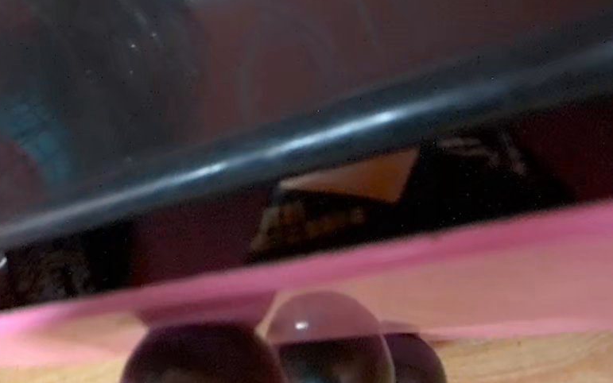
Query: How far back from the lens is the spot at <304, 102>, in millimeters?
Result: Roughly 69 millimeters.
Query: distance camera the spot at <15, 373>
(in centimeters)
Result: Roughly 31.3 centimeters.
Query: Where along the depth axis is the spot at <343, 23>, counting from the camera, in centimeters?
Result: Roughly 7.0 centimeters.
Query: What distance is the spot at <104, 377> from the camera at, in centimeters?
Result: Roughly 28.7 centimeters.
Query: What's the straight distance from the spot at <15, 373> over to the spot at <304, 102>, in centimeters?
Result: Roughly 32.7 centimeters.
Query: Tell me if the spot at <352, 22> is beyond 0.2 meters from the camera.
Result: No.
